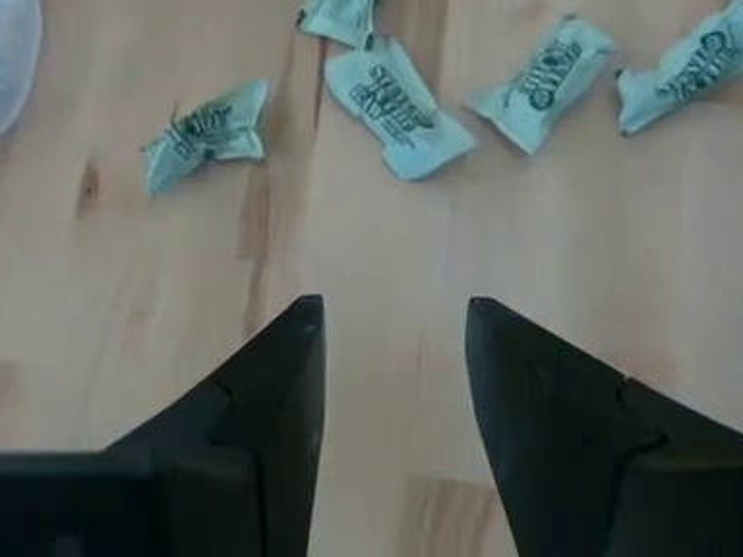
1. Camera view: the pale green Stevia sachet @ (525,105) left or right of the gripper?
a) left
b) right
b)
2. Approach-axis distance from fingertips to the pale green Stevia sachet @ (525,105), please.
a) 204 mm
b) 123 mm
b)
